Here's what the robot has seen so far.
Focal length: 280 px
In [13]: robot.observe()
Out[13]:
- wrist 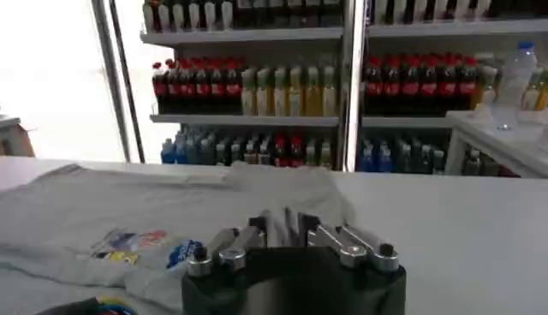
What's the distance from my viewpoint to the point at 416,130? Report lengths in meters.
1.36 meters.
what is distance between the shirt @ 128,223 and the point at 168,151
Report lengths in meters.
1.12 meters.
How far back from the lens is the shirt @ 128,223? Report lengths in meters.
0.38 meters.
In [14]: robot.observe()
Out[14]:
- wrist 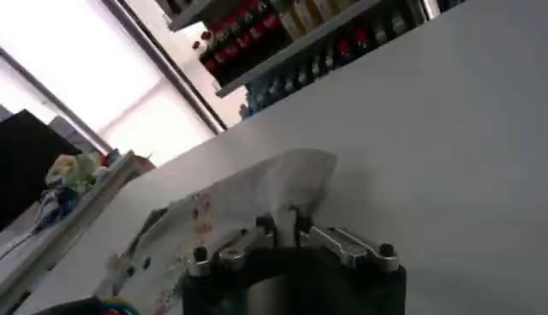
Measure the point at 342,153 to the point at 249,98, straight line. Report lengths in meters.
1.37 meters.
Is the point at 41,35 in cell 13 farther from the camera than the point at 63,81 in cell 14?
No.
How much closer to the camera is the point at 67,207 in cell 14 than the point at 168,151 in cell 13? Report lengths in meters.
0.40 meters.
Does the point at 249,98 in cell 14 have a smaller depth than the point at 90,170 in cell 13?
No.
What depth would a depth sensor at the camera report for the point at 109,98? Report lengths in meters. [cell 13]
2.10 meters.
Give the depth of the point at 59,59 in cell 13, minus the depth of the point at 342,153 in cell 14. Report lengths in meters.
1.78 meters.
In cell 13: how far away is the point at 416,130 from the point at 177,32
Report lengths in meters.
1.19 meters.
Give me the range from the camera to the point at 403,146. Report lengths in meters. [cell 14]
0.24 meters.
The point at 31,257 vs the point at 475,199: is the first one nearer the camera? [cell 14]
No.
